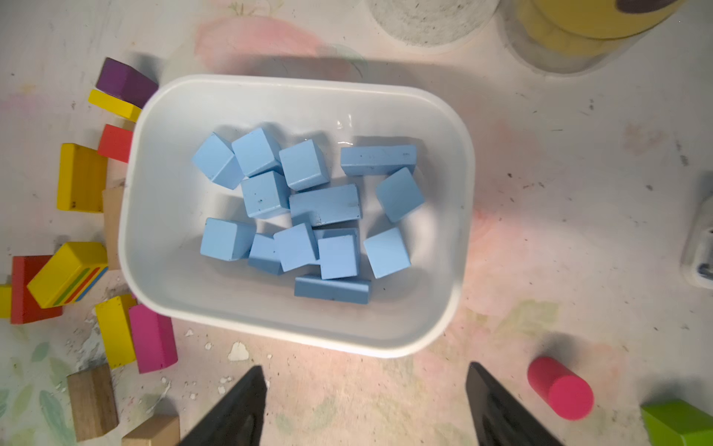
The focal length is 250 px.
Question: Is the red cylinder at pixel [560, 387] left or right of the robot hand?
Answer: Right.

Question: If the gripper moves 11 centimetres in the direction it points, is it still short of the blue cube at pixel [214, 158], or not? (yes/no)
Answer: Yes.

Question: How far would the fingers have to move in a straight line to touch the block at pixel [82, 164]? No need to be exact.
Answer: Around 33 centimetres.

